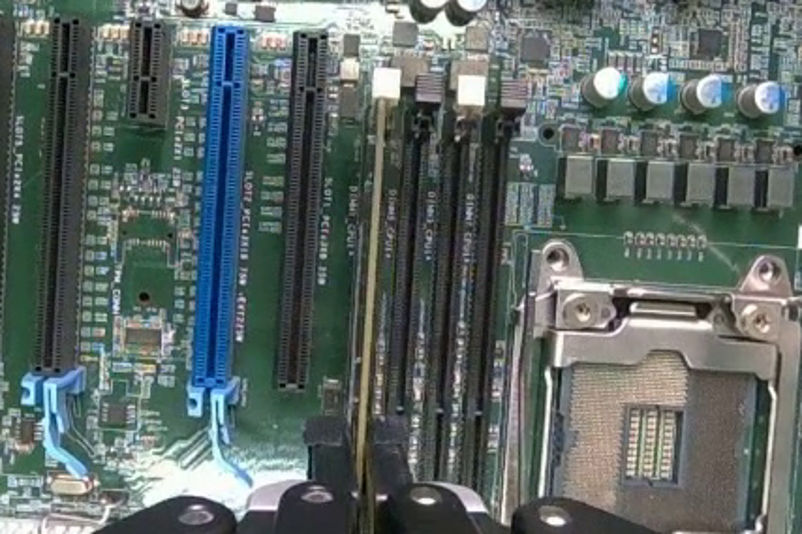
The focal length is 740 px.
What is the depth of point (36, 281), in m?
0.194
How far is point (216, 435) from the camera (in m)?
0.182
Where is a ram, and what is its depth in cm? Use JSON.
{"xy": [370, 266], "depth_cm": 18.8}
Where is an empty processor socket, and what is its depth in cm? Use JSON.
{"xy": [654, 414], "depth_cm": 19.3}
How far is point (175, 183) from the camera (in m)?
0.194
